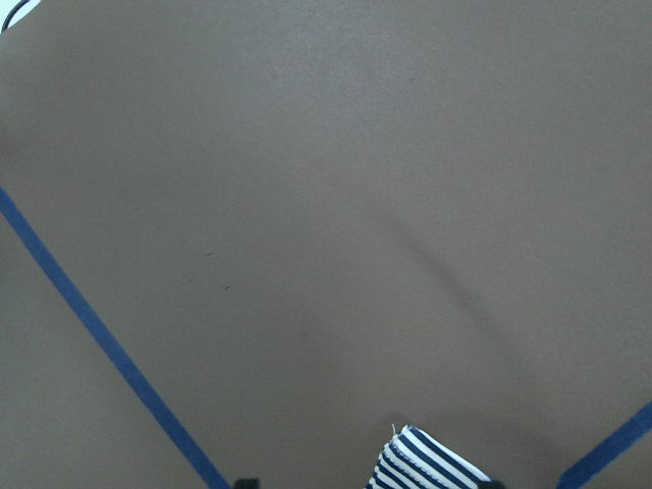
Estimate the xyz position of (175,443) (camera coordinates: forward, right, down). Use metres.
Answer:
(0.262, -0.084, 0.112)

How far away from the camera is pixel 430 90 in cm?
25.3

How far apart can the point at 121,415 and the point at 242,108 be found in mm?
188

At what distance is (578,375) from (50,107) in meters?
0.33

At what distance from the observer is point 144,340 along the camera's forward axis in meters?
0.27

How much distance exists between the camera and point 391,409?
0.804 ft

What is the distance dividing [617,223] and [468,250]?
73 mm

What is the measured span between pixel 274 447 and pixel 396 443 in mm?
65

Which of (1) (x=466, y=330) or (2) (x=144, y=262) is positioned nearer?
(1) (x=466, y=330)

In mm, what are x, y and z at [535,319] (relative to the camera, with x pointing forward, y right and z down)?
(236, 104, 38)

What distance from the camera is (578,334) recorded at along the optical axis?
9.15 inches

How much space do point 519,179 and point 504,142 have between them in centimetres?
2.1

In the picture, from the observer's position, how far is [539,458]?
0.759ft

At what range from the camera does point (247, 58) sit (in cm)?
27.1

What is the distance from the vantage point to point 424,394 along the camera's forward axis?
24.3 centimetres

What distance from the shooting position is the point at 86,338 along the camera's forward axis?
27.5cm

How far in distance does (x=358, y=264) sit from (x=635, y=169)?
14.6 cm

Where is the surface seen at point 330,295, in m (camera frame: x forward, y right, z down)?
(0.254, 0.002, 0.029)

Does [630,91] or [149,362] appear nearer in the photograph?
[630,91]

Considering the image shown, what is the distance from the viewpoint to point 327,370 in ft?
0.83

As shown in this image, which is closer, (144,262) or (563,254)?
(563,254)
